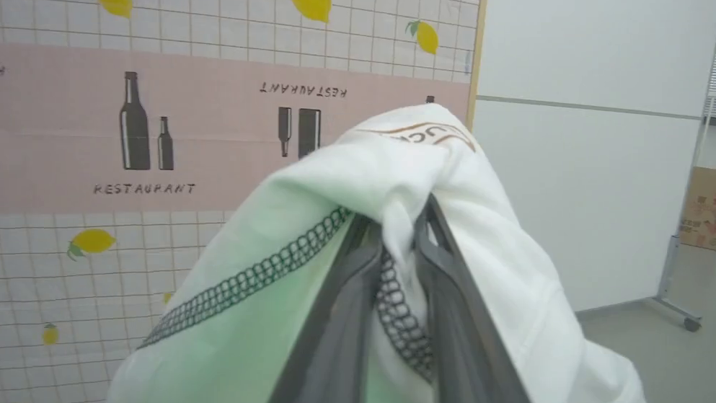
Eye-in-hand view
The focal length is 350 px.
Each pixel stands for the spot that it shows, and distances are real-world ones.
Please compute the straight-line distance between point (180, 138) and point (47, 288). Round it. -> 41 centimeters
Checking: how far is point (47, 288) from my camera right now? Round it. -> 75 centimeters
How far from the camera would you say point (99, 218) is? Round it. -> 72 centimeters
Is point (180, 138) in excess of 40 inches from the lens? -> No
